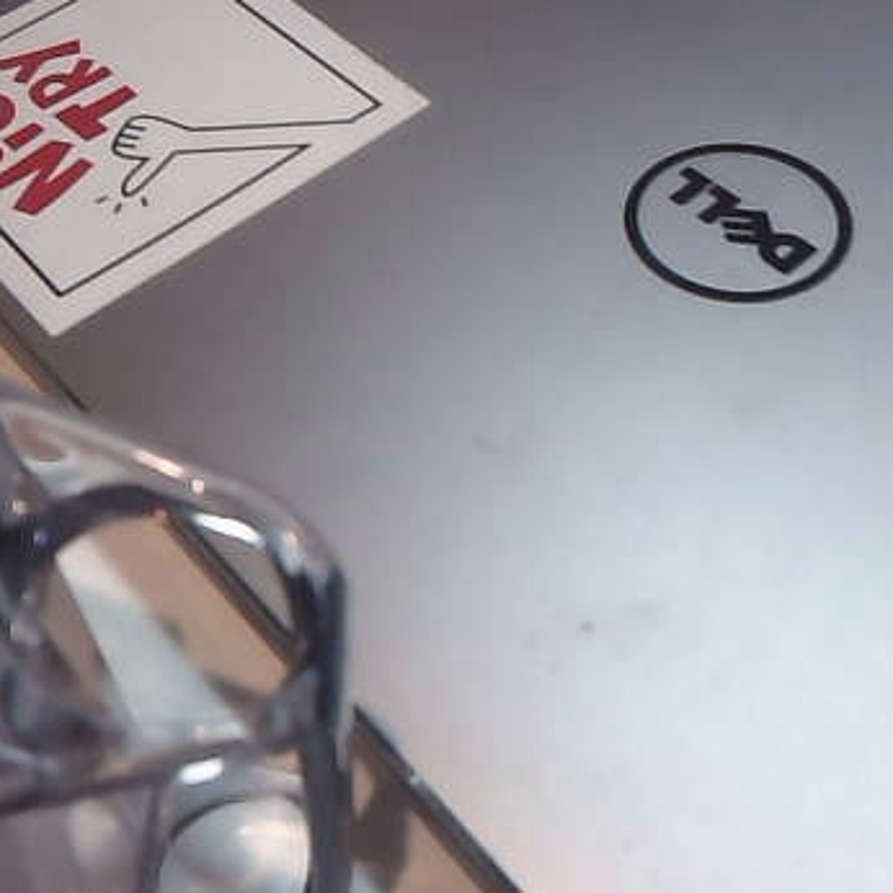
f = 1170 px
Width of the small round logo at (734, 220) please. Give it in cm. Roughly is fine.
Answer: 4
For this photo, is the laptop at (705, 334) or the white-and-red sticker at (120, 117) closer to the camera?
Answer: laptop
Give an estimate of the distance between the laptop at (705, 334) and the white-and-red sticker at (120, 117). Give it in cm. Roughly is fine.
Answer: 13
